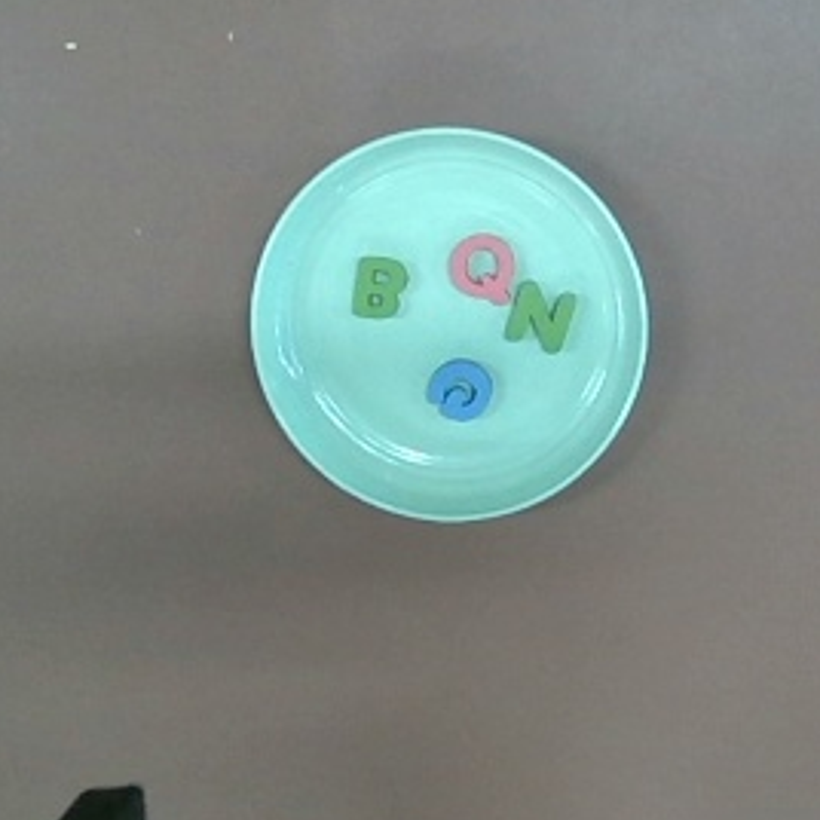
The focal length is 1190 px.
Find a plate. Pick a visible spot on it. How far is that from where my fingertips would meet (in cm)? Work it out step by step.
Where the fingertips would meet: pixel (497, 803), depth ≈ 16.4 cm
Plate: pixel (451, 313), depth ≈ 61.1 cm
Ahead = object depth - fingertip depth = 61.1 - 16.4 = 44.7 cm
Right of the fingertips ≈ -5.3 cm
Down from the fingertips ≈ -9.0 cm
Distance = sqrt(ahead^2 + right^2 + down^2) = sqrt(44.7^2 + (-5.3)^2 + (-9.0)^2) = 45.9 cm
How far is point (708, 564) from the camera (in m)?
0.635
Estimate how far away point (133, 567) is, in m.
0.643
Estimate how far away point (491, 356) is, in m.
0.614
